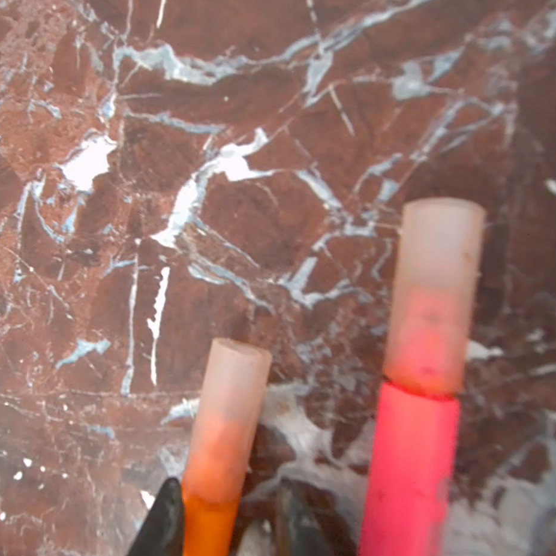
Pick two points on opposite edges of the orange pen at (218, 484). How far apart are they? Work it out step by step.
Actual size ≈ 1.5 cm
Opposite edges: (182, 476), (241, 489)
Size in the image = √((241 - 182)² + (489 - 476)²) = 60 px
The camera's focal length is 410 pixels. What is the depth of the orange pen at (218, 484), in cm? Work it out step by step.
Distance = focal length · actual size / size in the image = 410 · 1.5 / 60 = 10.2 cm
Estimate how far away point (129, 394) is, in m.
0.121
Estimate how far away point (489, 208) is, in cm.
9.0
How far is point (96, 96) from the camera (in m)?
0.135
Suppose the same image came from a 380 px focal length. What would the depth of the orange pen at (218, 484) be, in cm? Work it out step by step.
Distance = focal length · actual size / size in the image = 380 · 1.5 / 60 = 9.5 cm
